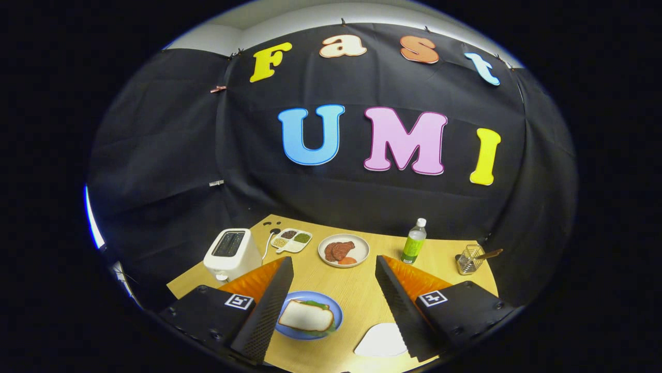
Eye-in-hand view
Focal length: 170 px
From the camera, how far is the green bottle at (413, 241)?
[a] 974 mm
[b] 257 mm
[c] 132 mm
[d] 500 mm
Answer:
d
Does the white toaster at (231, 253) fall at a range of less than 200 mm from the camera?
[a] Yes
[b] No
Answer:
b
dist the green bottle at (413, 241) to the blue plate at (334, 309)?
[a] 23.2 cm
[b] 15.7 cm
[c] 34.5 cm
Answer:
c
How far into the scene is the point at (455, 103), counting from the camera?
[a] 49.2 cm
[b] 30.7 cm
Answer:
a
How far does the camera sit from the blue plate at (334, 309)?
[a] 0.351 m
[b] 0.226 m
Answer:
a
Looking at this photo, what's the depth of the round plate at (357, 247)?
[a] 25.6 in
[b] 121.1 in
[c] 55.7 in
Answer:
a
